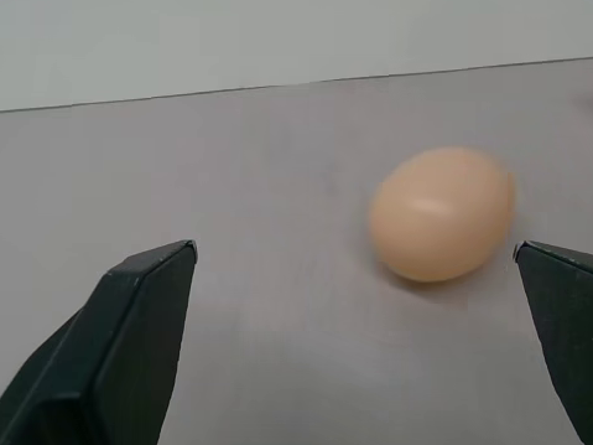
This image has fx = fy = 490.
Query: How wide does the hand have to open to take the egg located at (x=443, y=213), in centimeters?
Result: Approximately 4.3 cm.
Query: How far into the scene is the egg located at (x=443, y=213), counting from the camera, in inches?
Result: Maybe 5.4 in.
